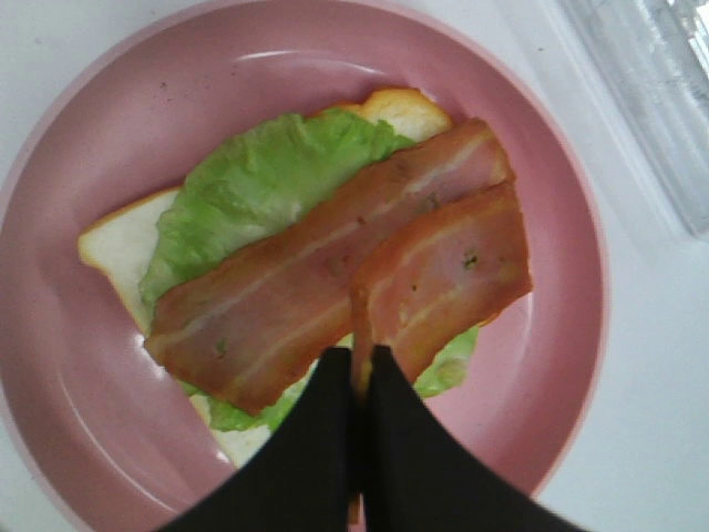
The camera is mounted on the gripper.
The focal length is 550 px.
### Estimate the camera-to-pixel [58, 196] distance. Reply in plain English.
It's about 7 inches away.

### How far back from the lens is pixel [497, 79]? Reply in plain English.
About 7 inches.

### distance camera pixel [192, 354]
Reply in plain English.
Estimated at 7 inches.

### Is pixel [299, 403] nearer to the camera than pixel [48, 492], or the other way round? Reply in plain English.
Pixel [299, 403] is the nearer one.

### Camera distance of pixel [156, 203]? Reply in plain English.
The camera is 7 inches from pixel [156, 203].

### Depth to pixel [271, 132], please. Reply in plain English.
It's about 7 inches away.

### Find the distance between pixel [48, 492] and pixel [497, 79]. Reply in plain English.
It comes to 8 inches.

